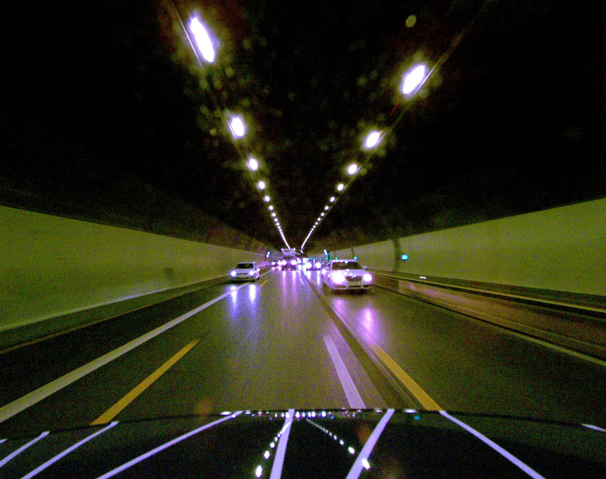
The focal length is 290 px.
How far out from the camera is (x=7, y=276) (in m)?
7.07

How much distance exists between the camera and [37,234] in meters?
7.93

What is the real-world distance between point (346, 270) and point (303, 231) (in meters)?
55.8

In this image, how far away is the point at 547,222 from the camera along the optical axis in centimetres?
1140

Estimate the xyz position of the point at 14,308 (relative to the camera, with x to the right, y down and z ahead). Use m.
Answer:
(-7.30, 1.74, 7.05)

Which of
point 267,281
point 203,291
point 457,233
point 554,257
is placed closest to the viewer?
point 554,257

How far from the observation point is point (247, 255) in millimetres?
45302

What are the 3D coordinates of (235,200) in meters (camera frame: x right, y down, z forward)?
(-5.23, -2.97, 22.65)

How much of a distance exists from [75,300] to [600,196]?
54.6 ft

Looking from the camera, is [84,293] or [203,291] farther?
[203,291]

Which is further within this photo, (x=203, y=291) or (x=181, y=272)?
(x=181, y=272)

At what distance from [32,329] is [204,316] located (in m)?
4.31

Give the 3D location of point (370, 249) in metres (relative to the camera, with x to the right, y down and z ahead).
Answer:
(8.28, 1.29, 36.80)

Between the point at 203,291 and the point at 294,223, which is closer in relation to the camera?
the point at 203,291

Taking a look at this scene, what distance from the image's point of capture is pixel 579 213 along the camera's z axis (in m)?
10.1

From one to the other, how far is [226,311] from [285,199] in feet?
74.3

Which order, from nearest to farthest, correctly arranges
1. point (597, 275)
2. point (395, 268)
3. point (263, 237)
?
point (597, 275) → point (395, 268) → point (263, 237)

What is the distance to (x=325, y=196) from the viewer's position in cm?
3040

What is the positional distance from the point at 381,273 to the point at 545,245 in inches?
624

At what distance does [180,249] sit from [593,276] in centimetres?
1910

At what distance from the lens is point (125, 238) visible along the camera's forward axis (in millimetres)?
12156

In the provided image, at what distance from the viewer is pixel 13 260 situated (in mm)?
7245

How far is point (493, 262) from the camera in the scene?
14.5 m
